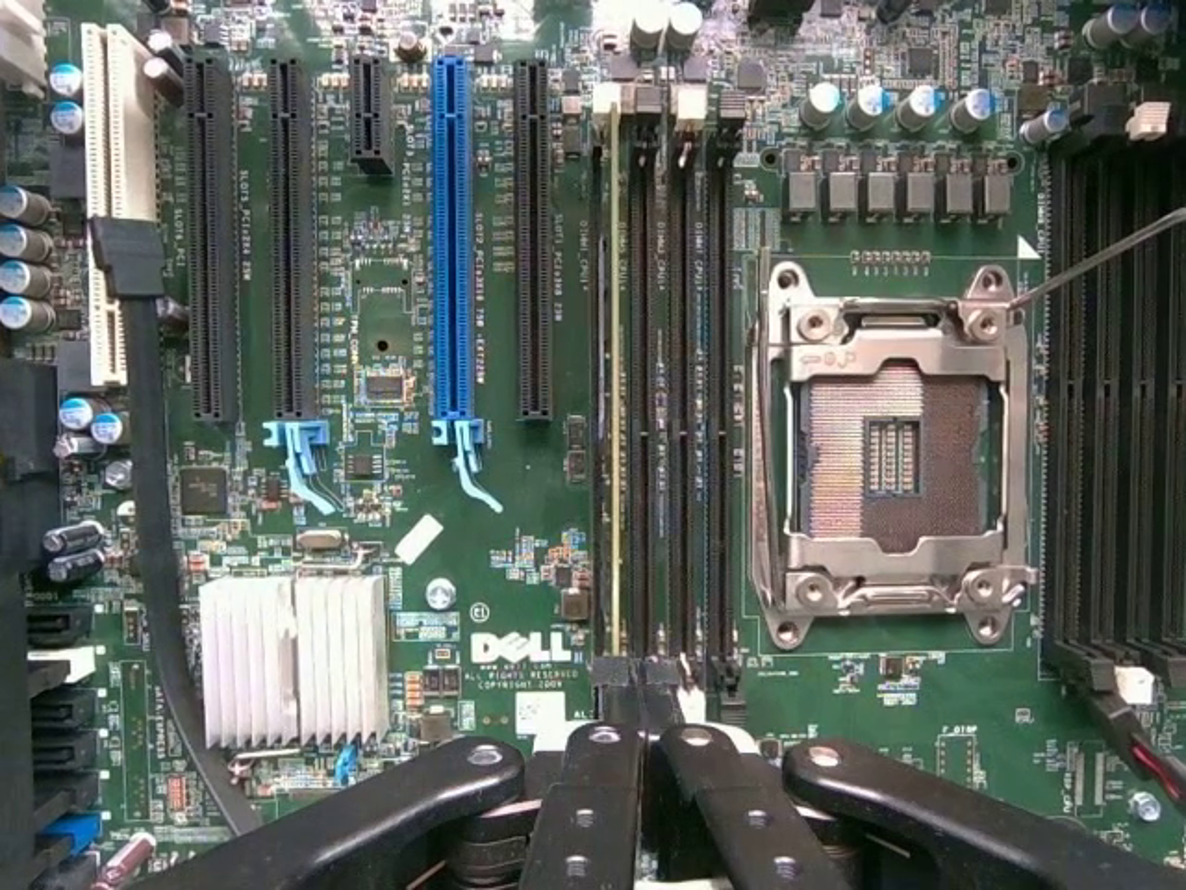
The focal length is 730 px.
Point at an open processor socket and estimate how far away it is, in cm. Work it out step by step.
Location: (894, 455)
Endpoints: (888, 299), (894, 614)
Apparent size = √((894 - 888)² + (614 - 299)²) = 315 px
True size ≈ 8.4 cm
Distance = focal length · true size / apparent size = 730 · 8.4 / 315 = 19.5 cm
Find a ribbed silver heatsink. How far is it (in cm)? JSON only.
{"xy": [293, 659], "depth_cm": 18.6}
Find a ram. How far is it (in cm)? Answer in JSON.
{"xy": [616, 371], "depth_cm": 18.9}
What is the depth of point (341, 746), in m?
0.194
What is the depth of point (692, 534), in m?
0.193
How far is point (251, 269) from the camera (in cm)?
19.0
